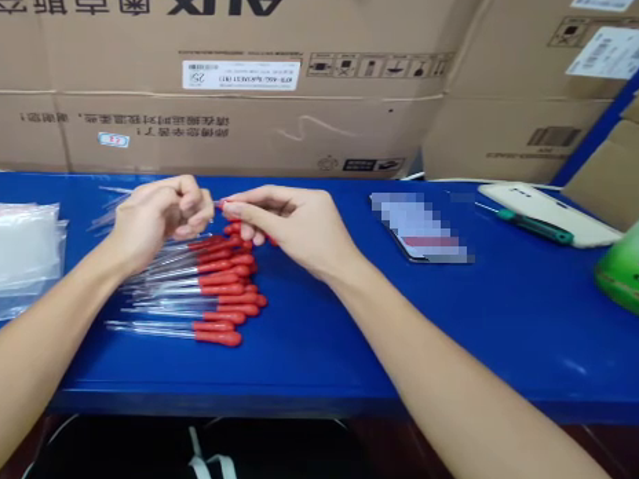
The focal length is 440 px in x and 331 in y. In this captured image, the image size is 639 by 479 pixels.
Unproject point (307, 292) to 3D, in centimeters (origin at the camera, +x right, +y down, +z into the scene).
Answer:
(-1.5, 7.0, 49.0)

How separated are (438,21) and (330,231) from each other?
0.356 metres

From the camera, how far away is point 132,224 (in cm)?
35.9

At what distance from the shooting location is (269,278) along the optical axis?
0.491 metres

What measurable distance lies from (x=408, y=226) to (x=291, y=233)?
25.0 centimetres

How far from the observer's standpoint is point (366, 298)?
0.406 meters

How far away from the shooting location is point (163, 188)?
1.261ft

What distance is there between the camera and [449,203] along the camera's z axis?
68.3 cm

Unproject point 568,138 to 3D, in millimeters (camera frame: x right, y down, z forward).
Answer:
(354, -204, 752)

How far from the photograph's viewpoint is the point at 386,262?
571mm

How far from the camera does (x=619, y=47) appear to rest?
624 mm

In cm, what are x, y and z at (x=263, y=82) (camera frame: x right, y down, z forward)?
(-6.2, -25.9, 52.3)

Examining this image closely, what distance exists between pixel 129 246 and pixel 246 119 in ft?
1.031

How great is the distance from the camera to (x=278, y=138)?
61.0 centimetres

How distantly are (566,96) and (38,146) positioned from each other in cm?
74.1

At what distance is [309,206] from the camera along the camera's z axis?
0.415m
